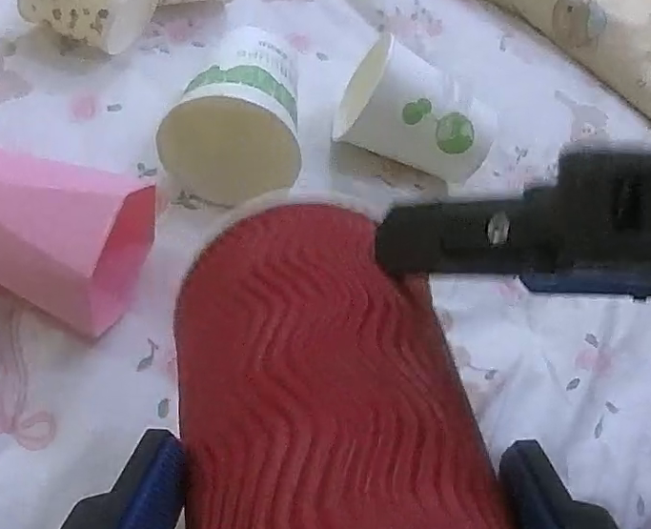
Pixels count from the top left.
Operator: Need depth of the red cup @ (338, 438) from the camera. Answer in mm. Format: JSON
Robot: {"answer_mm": 96}
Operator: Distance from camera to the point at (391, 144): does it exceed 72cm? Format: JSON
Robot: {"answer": false}
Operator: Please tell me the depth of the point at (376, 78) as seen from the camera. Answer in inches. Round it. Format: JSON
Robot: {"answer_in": 12}
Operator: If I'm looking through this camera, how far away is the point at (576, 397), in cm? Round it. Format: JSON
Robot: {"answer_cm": 28}
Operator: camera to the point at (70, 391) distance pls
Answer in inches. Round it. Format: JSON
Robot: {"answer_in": 9}
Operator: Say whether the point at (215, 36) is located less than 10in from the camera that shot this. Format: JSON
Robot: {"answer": false}
